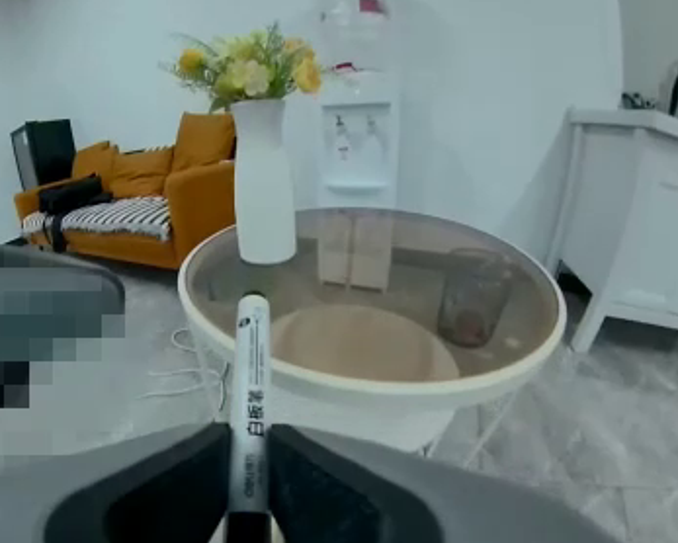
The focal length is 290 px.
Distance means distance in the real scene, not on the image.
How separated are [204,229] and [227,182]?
0.228 metres

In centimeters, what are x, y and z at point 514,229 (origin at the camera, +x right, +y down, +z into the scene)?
(82.0, -19.0, 134.6)

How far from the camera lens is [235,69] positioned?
31.2 centimetres

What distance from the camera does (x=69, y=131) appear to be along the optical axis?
160.0 centimetres

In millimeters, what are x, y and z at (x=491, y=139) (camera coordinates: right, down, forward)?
(675, -552, 1216)

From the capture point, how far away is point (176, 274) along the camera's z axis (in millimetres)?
1359

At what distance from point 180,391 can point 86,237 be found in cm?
102.9

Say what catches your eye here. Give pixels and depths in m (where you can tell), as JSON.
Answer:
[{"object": "marker", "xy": [251, 360], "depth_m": 0.113}, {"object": "glass", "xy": [477, 295]}]

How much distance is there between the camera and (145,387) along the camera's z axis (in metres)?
0.699

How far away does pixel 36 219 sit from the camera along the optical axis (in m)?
1.214

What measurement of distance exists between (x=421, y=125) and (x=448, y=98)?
165 millimetres

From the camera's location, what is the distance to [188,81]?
330mm

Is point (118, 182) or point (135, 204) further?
point (118, 182)

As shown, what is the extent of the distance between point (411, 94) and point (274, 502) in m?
1.445

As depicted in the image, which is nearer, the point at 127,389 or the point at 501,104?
the point at 127,389

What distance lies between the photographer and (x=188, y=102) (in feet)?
4.611

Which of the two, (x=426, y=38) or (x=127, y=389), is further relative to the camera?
(x=426, y=38)

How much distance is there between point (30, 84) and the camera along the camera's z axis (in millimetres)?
1481
